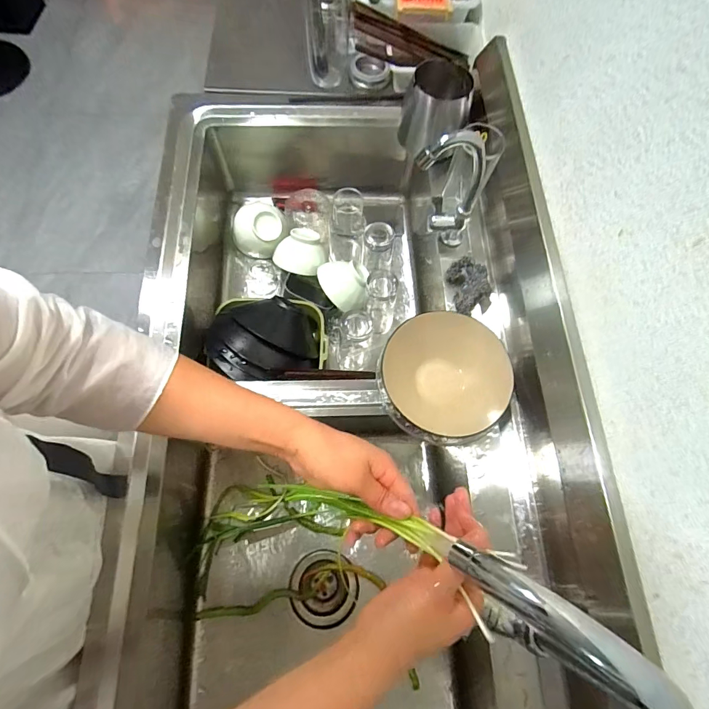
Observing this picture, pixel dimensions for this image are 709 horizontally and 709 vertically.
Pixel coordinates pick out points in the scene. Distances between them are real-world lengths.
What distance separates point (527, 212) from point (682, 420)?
40.6 cm

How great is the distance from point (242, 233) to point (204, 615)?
66.3 cm

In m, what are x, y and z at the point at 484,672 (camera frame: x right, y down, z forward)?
(0.199, 0.487, 0.614)

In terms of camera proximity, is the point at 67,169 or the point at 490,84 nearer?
the point at 490,84

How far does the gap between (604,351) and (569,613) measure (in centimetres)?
31.6

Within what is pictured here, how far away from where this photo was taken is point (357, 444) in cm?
35.2

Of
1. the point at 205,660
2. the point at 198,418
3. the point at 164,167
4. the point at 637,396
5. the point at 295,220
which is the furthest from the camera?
the point at 295,220

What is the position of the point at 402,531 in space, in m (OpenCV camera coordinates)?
(0.041, 0.153, 0.346)

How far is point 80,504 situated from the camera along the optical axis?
1.354ft

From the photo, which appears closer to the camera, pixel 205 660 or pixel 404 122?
pixel 205 660

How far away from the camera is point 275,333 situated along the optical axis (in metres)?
0.649

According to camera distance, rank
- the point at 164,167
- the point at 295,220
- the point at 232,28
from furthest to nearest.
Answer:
the point at 232,28 → the point at 295,220 → the point at 164,167

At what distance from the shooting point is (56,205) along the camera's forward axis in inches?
59.77

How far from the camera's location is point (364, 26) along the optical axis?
0.744 meters

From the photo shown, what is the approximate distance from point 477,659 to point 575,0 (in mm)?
926

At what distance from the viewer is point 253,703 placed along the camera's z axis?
292 millimetres

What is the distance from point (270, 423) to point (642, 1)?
0.537 m

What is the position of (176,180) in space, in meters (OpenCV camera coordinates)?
(-0.298, -0.292, 0.671)

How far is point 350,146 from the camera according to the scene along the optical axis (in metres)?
0.914

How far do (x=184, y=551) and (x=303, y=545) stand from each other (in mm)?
189

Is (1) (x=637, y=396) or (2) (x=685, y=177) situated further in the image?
(1) (x=637, y=396)

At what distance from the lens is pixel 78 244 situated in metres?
1.507

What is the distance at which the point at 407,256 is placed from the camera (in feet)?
2.783
